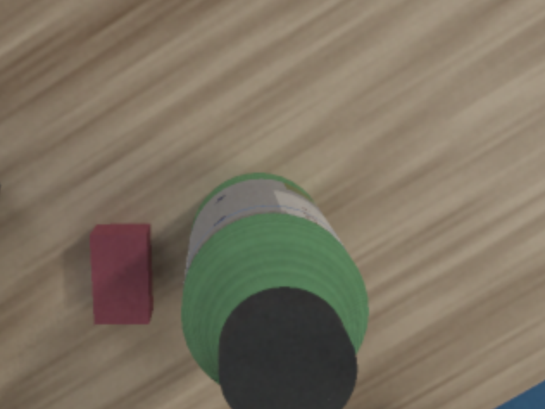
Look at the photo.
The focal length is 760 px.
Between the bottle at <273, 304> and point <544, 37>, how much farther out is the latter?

Depth difference is 112 mm.

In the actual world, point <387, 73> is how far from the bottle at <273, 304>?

Roughly 135 mm.

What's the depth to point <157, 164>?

I'd estimate 272 mm.

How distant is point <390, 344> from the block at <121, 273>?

Around 106 mm.

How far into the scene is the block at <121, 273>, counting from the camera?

262 mm.

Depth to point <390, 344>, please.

Somewhere near 292 mm.

